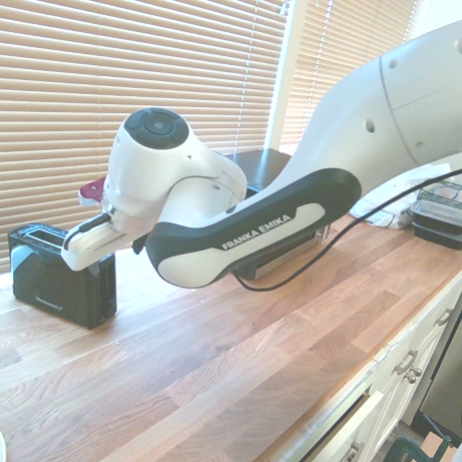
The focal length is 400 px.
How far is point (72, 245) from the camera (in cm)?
54.1
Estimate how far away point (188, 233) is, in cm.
43.2
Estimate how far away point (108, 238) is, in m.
0.568
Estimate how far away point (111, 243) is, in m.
0.592
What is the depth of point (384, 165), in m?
0.364
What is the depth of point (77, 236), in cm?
53.0
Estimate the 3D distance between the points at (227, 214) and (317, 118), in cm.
12.9
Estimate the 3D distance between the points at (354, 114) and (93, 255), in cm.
41.4
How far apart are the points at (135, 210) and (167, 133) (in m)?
0.122
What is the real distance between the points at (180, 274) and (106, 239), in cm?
17.4
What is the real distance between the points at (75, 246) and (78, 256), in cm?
1.7
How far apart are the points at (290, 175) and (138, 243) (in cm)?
41.7
